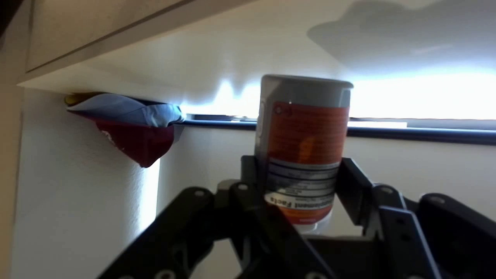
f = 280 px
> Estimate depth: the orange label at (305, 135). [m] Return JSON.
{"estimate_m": 0.142}
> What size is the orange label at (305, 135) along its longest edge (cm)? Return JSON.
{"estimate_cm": 6.2}
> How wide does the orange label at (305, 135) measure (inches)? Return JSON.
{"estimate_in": 1.5}
